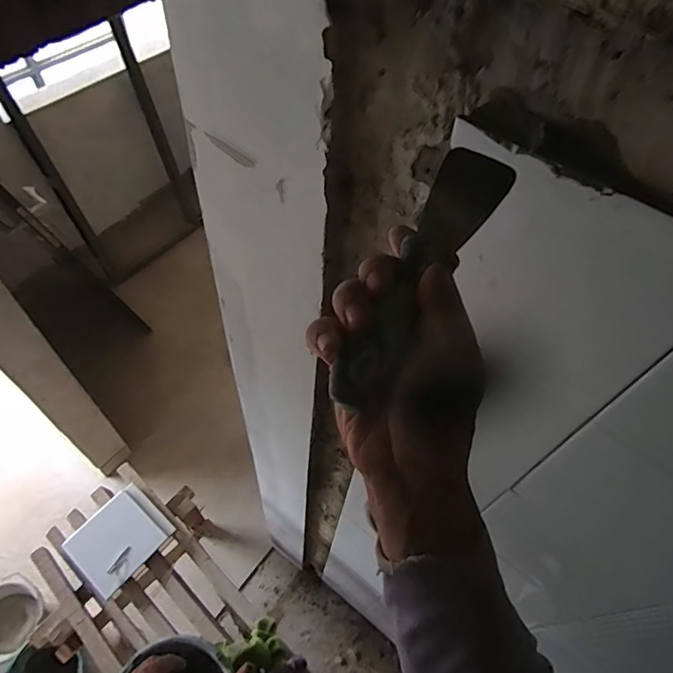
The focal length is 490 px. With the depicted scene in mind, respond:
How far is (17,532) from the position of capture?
2024 millimetres

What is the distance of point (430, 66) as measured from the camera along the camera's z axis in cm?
32.8

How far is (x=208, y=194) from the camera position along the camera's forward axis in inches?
22.44

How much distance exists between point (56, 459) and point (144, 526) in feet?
3.872

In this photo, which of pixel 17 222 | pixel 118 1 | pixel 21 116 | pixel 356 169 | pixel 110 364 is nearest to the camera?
pixel 118 1

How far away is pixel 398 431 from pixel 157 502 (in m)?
1.313

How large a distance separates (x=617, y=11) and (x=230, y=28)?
1.065ft

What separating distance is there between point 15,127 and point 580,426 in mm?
2618

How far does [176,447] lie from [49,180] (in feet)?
4.761

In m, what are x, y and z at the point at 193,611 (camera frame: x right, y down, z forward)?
(-0.366, 0.707, 1.252)

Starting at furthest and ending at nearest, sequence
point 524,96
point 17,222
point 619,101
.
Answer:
point 17,222, point 524,96, point 619,101

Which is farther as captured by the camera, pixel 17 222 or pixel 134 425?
pixel 134 425

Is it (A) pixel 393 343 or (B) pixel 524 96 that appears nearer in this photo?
(A) pixel 393 343

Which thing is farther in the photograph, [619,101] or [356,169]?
[356,169]

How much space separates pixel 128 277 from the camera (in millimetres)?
2697

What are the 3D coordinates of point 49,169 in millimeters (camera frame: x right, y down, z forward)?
(-1393, -809, 2368)

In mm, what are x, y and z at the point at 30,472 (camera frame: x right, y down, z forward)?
(-1347, 600, 2150)

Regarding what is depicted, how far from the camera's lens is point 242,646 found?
1.172 meters

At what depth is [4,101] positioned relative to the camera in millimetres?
2150

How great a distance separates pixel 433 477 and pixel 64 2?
26.9 centimetres

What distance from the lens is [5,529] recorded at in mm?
2008

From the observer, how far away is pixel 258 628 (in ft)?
4.037

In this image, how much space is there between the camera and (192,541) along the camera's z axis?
135.2 centimetres
